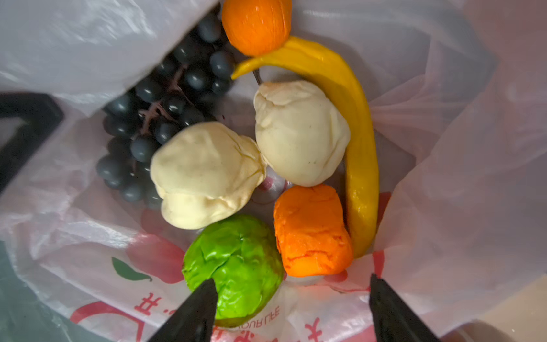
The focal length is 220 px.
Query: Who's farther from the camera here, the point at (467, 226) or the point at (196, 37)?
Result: the point at (196, 37)
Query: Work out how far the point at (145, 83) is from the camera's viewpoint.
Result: 16.1 cm
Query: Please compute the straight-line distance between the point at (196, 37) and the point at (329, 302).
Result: 19.0 cm
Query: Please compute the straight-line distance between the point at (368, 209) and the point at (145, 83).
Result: 18.6 cm
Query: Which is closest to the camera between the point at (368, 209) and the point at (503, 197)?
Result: the point at (503, 197)
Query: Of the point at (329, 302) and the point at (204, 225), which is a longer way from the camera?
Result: the point at (204, 225)
